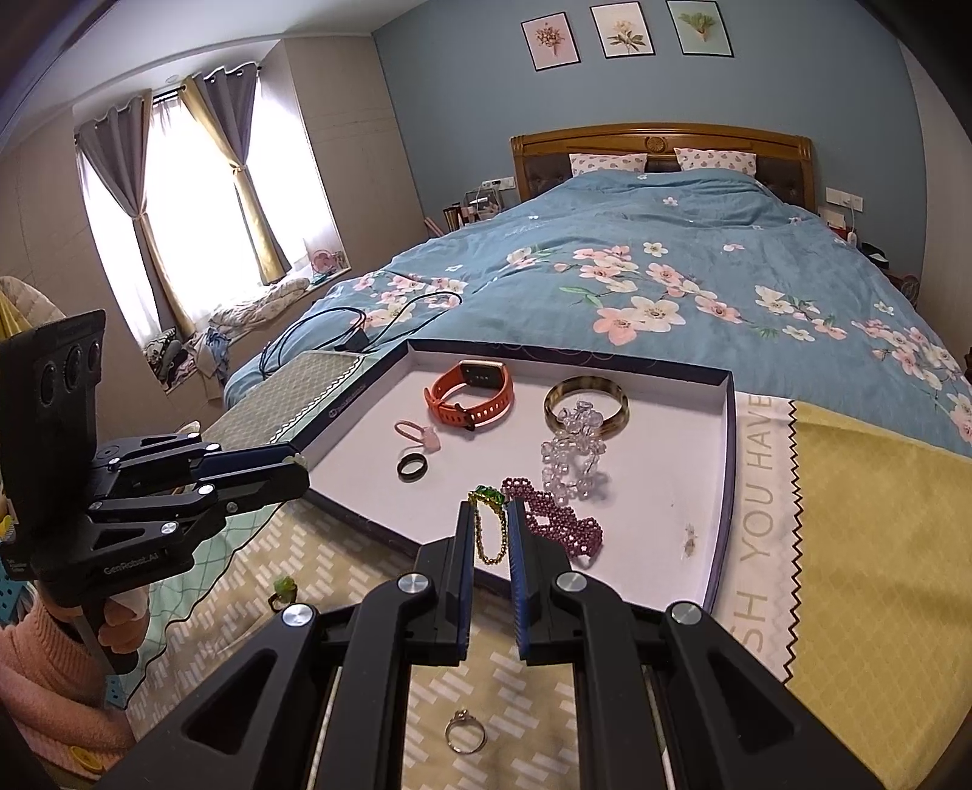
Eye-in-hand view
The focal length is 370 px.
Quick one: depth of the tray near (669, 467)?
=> 21.3 cm
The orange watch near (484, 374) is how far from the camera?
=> 30.8 cm
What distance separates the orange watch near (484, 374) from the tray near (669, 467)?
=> 16.5 cm
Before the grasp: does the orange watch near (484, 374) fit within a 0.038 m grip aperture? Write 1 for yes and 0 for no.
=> 0
